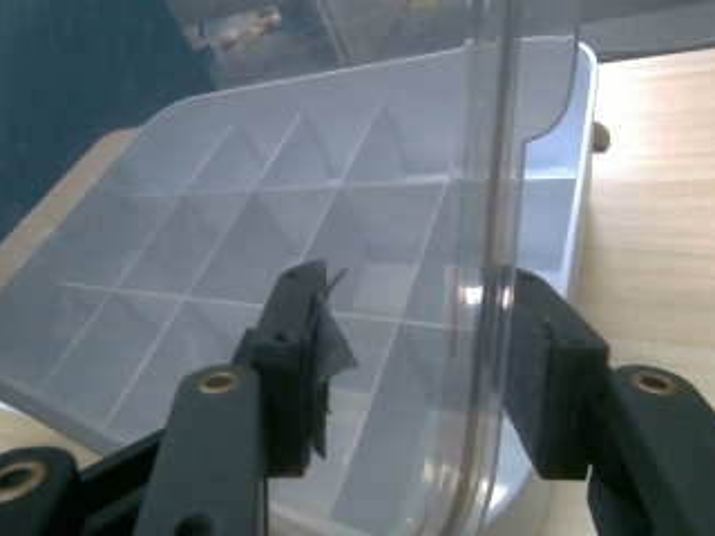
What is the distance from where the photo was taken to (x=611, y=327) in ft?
0.734

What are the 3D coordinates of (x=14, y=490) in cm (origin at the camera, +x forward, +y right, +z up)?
(5.2, -3.7, -2.4)

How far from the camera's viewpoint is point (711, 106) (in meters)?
0.275

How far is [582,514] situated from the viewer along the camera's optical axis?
0.602 feet

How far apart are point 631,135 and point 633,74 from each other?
0.188ft

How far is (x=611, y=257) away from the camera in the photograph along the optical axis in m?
0.245

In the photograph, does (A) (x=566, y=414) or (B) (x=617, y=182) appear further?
(B) (x=617, y=182)

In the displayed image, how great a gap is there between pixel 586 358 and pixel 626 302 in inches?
7.21

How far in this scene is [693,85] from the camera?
0.945 feet

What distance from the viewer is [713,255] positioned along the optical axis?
0.737ft

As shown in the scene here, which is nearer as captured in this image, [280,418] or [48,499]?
[48,499]

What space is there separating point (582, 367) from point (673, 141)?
262 mm

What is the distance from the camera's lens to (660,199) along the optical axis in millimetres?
253

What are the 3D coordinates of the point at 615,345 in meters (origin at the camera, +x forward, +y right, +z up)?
(0.218, 0.117, -0.035)

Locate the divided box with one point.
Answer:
(258,244)

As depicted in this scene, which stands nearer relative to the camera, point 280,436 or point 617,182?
point 280,436

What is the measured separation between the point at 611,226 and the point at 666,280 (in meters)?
0.041

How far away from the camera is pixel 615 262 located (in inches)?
9.53
